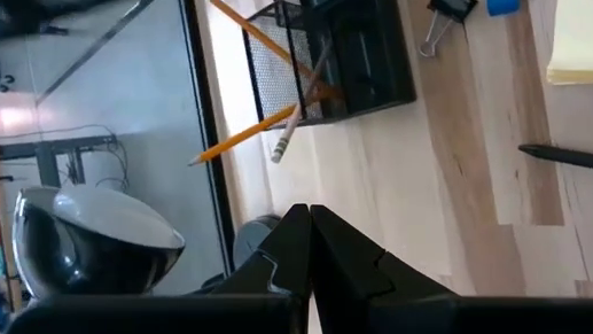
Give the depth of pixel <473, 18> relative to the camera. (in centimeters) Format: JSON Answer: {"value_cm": 29.8}
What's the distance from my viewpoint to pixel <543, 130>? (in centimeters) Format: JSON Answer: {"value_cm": 27.7}
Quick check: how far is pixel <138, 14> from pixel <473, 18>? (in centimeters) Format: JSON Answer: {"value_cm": 265.4}
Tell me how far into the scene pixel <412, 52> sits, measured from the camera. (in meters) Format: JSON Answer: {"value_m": 0.336}
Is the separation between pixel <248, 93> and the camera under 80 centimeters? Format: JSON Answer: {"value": true}
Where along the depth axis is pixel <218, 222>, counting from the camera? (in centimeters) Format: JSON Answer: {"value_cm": 55.9}
